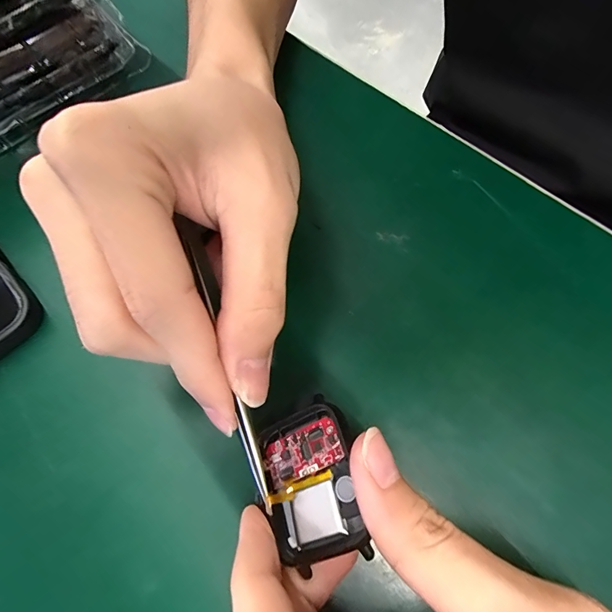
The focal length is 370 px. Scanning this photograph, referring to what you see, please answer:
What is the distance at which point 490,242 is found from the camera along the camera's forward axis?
17.4cm

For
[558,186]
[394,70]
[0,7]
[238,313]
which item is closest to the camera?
[238,313]

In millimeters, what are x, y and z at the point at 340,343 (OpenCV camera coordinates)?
(15, 16, 159)

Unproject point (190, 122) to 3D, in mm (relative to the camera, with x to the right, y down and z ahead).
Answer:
(-37, -59, 118)

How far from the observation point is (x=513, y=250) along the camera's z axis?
0.17 meters

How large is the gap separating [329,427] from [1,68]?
254mm

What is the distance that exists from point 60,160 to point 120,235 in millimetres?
25

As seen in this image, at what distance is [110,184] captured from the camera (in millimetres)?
99

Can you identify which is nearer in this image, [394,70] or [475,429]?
[475,429]

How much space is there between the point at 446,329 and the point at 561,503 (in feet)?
0.24

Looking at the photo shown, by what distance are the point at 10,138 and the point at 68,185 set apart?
0.18 metres

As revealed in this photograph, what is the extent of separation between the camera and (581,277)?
16.1cm

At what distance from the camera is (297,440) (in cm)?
12.8

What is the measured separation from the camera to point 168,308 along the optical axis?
0.347 feet

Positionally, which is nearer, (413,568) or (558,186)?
(413,568)

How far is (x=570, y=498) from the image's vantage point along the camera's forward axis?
12.9 centimetres

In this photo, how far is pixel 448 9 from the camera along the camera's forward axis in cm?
30.7

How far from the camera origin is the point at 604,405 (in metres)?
0.14

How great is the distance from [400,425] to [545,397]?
5.9cm

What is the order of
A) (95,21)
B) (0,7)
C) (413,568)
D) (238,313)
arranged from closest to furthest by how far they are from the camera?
(413,568) < (238,313) < (0,7) < (95,21)

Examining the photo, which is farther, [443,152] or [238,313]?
[443,152]

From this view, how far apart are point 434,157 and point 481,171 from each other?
0.03 m

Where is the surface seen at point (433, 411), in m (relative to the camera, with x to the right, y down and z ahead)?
(0.050, 0.042, 0.145)
